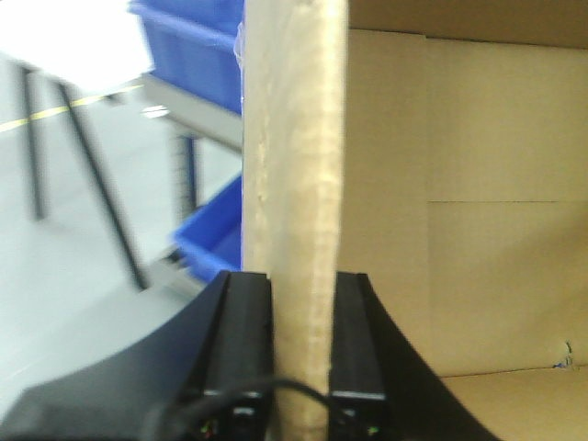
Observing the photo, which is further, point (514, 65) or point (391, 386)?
point (514, 65)

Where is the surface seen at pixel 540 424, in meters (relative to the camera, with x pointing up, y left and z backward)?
(-0.147, -0.167, -0.294)

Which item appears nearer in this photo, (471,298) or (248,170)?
(248,170)

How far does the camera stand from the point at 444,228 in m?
0.34

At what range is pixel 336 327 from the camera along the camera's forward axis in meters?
0.09

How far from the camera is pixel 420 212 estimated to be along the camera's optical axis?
334 mm

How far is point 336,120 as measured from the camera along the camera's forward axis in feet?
0.26

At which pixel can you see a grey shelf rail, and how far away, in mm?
[197, 116], 916 mm

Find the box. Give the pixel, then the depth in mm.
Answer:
(294, 164), 82 mm

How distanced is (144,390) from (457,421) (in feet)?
0.15

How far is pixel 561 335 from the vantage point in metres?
0.36

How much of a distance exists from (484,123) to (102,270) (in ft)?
4.92

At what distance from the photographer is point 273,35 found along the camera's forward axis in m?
0.11

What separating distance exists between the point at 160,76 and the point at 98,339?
0.88m

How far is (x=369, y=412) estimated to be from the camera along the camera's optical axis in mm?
70

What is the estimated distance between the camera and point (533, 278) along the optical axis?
1.151 ft

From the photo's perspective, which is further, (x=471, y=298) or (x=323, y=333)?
(x=471, y=298)

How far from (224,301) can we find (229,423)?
2.7cm

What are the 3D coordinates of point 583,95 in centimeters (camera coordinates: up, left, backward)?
(7.9, -22.8, -34.6)
